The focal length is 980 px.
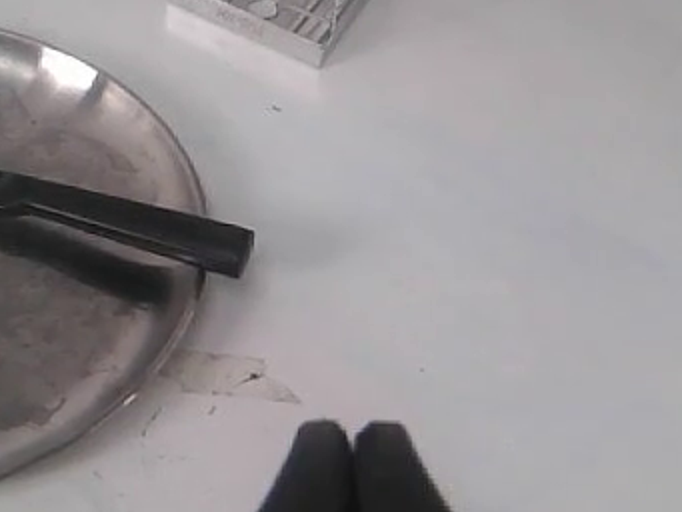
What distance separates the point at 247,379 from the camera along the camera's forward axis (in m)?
0.419

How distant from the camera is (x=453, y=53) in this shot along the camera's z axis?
608 millimetres

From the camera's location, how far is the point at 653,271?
1.678 ft

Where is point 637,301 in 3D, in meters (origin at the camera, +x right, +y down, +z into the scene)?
(0.148, 0.022, 0.495)

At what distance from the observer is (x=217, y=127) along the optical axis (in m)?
0.518

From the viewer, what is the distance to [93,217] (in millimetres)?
419

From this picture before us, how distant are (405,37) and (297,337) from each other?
0.250 meters

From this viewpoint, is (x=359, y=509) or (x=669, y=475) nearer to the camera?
(x=359, y=509)

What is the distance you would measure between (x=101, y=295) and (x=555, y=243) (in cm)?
23.3

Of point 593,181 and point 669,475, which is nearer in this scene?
point 669,475

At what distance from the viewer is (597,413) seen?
444 mm

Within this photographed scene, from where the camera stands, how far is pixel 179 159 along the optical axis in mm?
477

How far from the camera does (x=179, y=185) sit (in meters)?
0.471

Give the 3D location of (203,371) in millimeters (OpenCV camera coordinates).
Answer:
(-58, 48, 415)

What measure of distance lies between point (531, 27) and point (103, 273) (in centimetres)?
35.3

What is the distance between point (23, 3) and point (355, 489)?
20.23 inches

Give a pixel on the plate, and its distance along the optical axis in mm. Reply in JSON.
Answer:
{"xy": [83, 375], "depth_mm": 398}

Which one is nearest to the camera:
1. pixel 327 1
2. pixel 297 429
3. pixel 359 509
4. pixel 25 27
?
pixel 359 509
